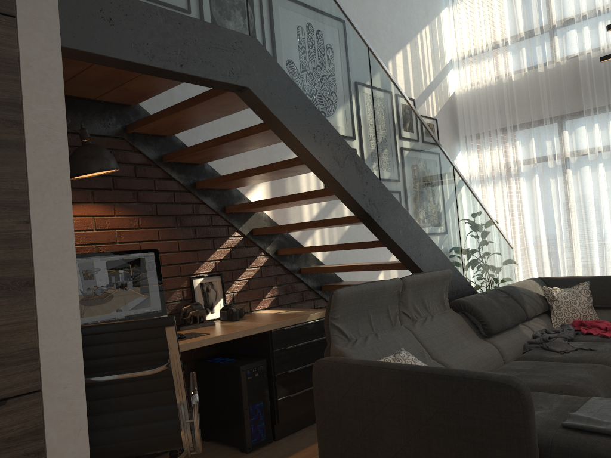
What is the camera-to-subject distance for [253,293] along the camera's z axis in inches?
160

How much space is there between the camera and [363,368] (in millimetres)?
2439

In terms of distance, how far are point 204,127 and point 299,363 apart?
1803mm

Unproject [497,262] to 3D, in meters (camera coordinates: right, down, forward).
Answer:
(1.70, 0.30, 4.67)

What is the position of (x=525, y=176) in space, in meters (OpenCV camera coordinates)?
(2.59, -0.62, 6.23)

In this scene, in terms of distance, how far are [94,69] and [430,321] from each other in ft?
7.93

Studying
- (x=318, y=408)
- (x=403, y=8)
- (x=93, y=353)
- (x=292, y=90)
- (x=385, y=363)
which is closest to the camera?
(x=93, y=353)

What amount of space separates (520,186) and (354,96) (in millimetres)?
3866

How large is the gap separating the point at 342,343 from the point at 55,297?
1506 mm

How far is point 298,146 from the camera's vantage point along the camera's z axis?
284cm

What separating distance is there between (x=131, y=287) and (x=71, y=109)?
1.11 m

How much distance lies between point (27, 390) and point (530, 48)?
6388 millimetres

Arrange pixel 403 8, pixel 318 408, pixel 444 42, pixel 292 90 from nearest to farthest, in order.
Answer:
pixel 318 408
pixel 292 90
pixel 403 8
pixel 444 42

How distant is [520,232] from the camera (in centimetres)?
629

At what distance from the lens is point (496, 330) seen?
3.52 m

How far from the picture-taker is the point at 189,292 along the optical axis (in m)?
3.64

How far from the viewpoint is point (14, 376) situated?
1.55 m

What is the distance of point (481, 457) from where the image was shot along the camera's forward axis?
2.05 metres

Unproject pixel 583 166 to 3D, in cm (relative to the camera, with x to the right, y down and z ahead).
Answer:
(313, -70, 594)

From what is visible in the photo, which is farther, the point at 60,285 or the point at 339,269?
the point at 339,269

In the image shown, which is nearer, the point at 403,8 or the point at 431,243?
the point at 431,243

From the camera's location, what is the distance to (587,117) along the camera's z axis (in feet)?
19.0

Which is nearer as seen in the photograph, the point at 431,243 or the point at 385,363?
the point at 385,363
